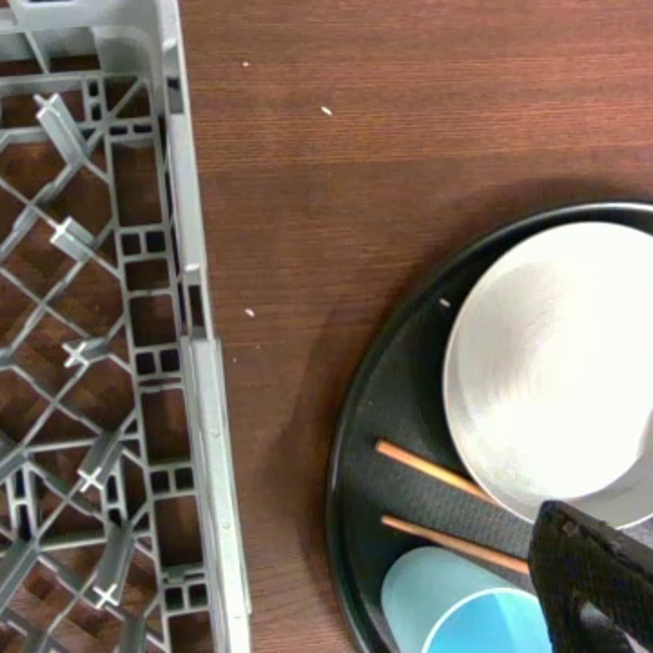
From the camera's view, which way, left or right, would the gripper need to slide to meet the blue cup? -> right
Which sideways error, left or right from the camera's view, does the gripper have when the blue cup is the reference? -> left
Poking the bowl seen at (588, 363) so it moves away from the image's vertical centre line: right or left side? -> left
